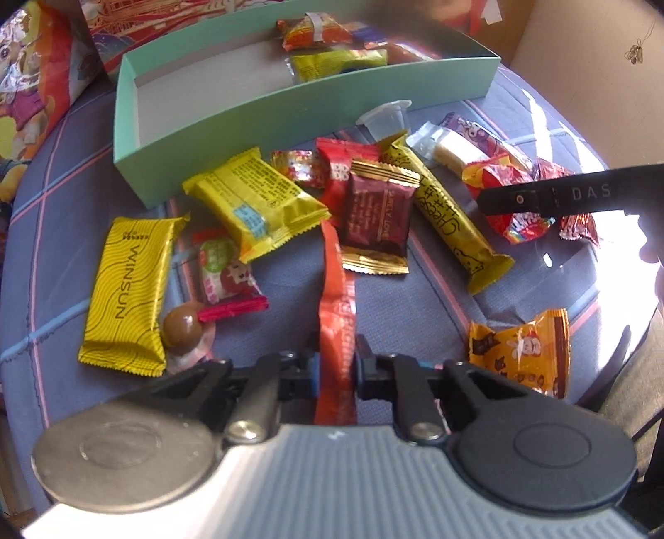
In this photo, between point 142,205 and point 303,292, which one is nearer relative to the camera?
point 303,292

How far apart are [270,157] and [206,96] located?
0.141 m

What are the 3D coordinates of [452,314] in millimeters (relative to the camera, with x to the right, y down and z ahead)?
(74, 31, 184)

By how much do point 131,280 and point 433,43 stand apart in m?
0.424

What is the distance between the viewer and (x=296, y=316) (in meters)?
0.181

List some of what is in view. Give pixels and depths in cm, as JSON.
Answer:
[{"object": "yellow wafer pack", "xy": [257, 203], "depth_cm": 17.8}, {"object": "orange-red snack packet", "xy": [337, 314], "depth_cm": 13.2}, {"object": "yellow WINSUN bar", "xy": [128, 290], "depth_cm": 16.3}, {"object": "yellow cheese stick", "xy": [448, 219], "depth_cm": 19.0}, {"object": "maroon packet", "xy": [380, 216], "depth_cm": 19.5}, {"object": "orange packet", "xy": [523, 348], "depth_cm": 14.4}]

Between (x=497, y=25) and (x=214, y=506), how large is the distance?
4.679 feet

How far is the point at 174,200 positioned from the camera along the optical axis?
21.4 cm

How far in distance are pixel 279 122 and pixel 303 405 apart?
0.193 m

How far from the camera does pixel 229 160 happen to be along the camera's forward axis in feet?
0.684

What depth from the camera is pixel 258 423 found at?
6.2 centimetres

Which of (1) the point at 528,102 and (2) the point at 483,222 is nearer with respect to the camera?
(2) the point at 483,222

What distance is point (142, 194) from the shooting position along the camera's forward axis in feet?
0.636

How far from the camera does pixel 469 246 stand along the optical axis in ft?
0.596

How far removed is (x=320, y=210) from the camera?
0.627 feet

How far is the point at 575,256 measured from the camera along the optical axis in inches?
7.94

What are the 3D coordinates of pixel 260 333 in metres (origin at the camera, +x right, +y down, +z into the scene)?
(-0.044, 0.039, 0.176)

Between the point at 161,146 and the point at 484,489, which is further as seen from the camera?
the point at 161,146
